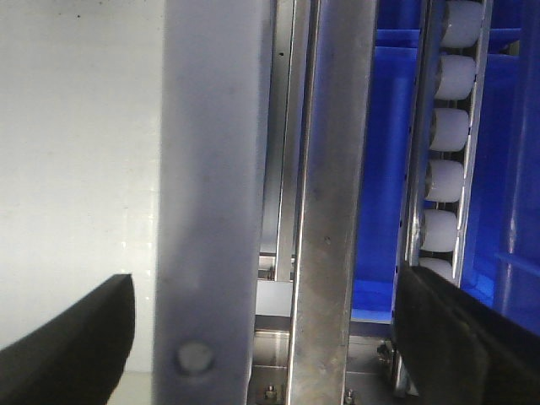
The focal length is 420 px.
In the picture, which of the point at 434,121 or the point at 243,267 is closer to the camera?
the point at 243,267

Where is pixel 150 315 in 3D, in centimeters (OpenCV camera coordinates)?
(-7.6, 8.1, 26.8)

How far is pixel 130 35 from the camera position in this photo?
0.28 meters

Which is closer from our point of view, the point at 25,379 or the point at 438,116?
the point at 25,379

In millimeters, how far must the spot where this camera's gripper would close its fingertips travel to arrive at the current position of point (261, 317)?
160

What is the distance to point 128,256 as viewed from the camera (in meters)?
0.28

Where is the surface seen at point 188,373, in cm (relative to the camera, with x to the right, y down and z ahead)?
(-1.6, 3.6, 8.2)

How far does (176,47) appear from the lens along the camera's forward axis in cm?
7.6

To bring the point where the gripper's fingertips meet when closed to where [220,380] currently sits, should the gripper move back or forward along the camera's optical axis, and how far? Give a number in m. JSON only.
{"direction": "back", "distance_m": 0.037}

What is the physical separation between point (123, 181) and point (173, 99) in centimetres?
21.7

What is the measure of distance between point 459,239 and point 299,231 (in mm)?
122

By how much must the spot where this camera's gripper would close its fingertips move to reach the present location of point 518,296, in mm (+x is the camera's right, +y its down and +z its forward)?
(123, 24, 90)

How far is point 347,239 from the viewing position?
0.26 metres

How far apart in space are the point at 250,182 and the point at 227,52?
0.079 feet

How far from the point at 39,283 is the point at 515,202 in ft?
0.95

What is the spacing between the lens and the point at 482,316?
8.3 centimetres

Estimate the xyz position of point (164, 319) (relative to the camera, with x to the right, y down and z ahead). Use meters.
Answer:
(-0.020, 0.025, 0.081)

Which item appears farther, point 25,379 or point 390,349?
point 390,349

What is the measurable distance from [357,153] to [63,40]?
0.20 metres

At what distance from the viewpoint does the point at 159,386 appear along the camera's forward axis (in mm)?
81

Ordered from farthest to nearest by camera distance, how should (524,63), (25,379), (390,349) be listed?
(390,349) → (524,63) → (25,379)

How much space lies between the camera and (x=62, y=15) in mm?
276

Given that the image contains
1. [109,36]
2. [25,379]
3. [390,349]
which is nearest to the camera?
[25,379]

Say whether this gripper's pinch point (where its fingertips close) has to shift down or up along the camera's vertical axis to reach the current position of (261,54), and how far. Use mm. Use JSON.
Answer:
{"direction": "up", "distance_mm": 55}

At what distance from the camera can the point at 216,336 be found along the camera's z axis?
81 millimetres

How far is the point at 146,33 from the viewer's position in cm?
27.5

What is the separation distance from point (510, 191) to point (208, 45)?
0.610ft
